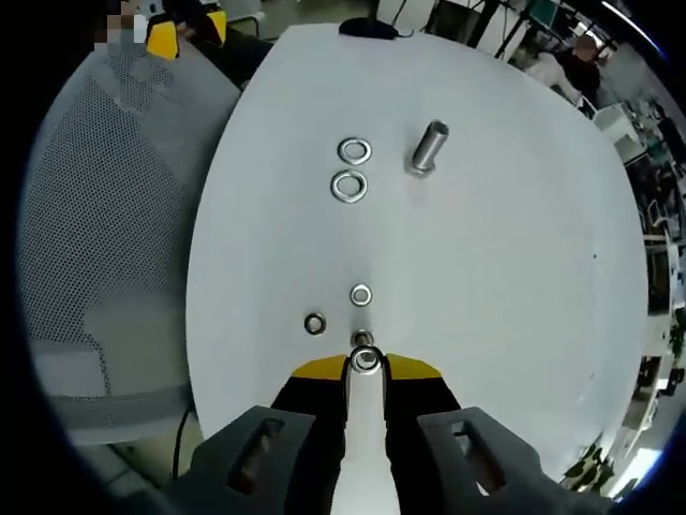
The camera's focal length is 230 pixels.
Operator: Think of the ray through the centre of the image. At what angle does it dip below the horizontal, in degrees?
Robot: 80
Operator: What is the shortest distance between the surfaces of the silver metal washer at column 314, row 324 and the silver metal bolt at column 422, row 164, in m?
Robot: 0.166
